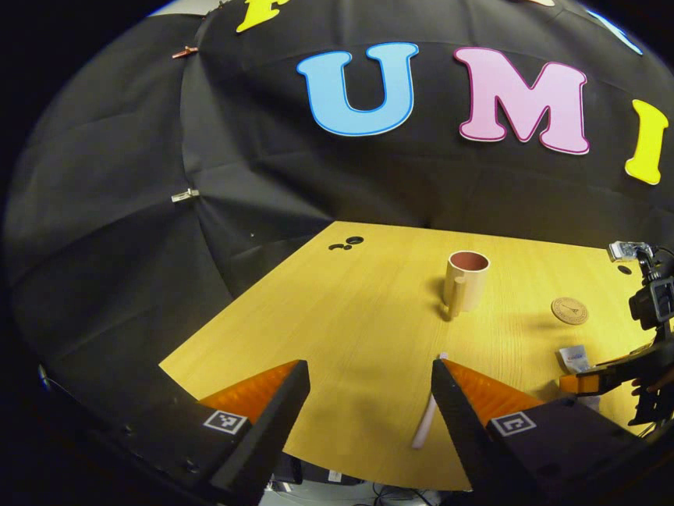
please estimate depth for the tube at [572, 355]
Roughly 230 mm from the viewpoint.
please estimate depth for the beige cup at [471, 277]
Roughly 369 mm from the viewpoint.
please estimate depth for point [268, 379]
Roughly 116 mm from the viewpoint.
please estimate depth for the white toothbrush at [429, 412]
Roughly 234 mm from the viewpoint.
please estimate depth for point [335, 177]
Roughly 718 mm from the viewpoint.
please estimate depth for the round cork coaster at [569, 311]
Roughly 320 mm from the viewpoint.
